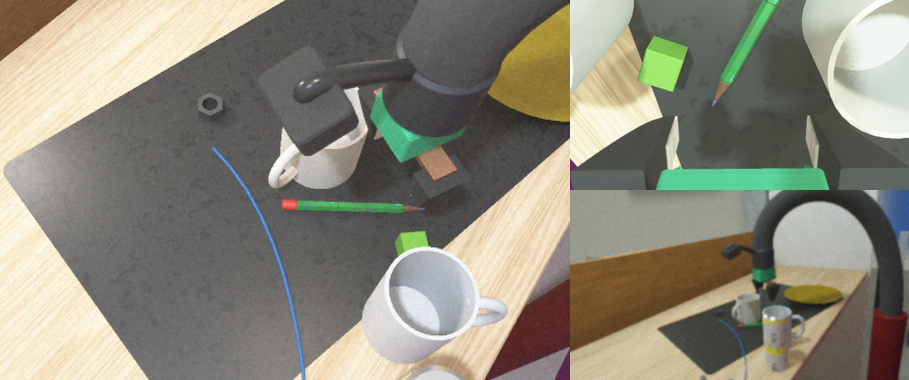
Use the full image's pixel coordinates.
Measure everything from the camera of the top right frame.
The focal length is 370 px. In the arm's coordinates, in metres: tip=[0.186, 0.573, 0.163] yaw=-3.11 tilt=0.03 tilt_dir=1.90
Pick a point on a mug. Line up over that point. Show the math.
Mug: at (574, 12)
Spot straight below the gripper: (741, 52)
Offset right in the picture ~ -0.073 m
Offset up in the picture ~ 0.051 m
Picture right, in the arm's axes = (cos(yaw), sin(yaw)) = (cos(-3.11), sin(-3.11)) = (-1.000, -0.032)
Picture up, in the arm's axes = (-sin(yaw), cos(yaw)) = (0.032, -1.000)
Move = offset right * picture right + offset up * picture up = -0.073 * (-1.000, -0.032) + 0.051 * (0.032, -1.000) = (0.075, -0.049) m
Target = tip + move = (0.186, 0.573) + (0.075, -0.049) = (0.261, 0.524) m
Length of the move = sqrt(0.075**2 + (-0.049)**2) = 0.090 m
Already lined up (within 0.02 m)? 0.090 >= 0.02, so no
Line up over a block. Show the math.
Block: at (662, 63)
Spot straight below the gripper: (741, 52)
Offset right in the picture ~ -0.050 m
Offset up in the picture ~ 0.000 m
Picture right, in the arm's axes = (cos(yaw), sin(yaw)) = (cos(-3.11), sin(-3.11)) = (-1.000, -0.032)
Picture up, in the arm's axes = (-sin(yaw), cos(yaw)) = (0.032, -1.000)
Move = offset right * picture right + offset up * picture up = -0.050 * (-1.000, -0.032) + 0.000 * (0.032, -1.000) = (0.050, 0.002) m
Target = tip + move = (0.186, 0.573) + (0.050, 0.002) = (0.236, 0.575) m
Length of the move = sqrt(0.050**2 + 0.002**2) = 0.050 m
Already lined up (within 0.02 m)? 0.050 >= 0.02, so no
